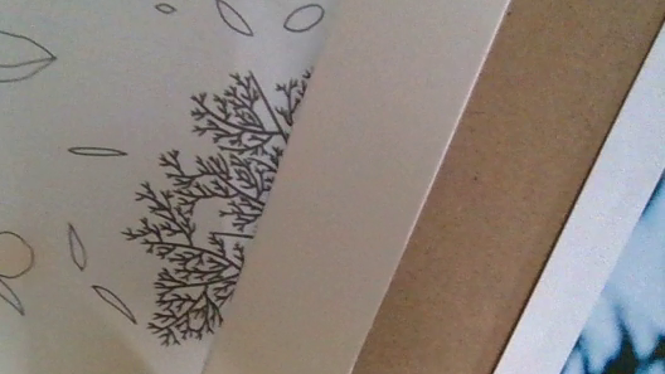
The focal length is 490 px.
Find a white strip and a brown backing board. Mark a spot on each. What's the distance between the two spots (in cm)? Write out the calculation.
White strip: at (422, 9), depth ~ 7.9 cm
Brown backing board: at (582, 22), depth ~ 9.4 cm
Gap in the image plane ~ 3.6 cm
Depth gap = 9.4 - 7.9 = 1.5 cm
Total distance = sqrt(gap in the image plane**2 + depth gap**2) = sqrt(3.6**2 + 1.5**2) = 3.9 cm
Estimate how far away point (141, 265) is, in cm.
8.8
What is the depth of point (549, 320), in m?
0.105
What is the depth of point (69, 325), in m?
0.087
